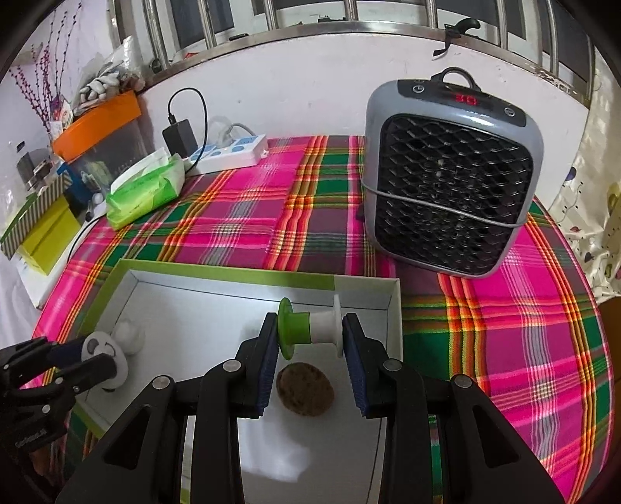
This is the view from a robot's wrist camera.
Distance from camera to the surface at (237, 216): does it exceed 420 millimetres? -> no
Distance from camera to the surface at (511, 285): does it exceed 100 millimetres? -> yes
Distance from camera to the surface at (377, 320): does it exceed 400 millimetres? -> no
Distance from camera to the surface at (202, 220): does it exceed 300 millimetres? -> no
Distance from camera to the surface at (287, 294): does it exceed 300 millimetres? -> no
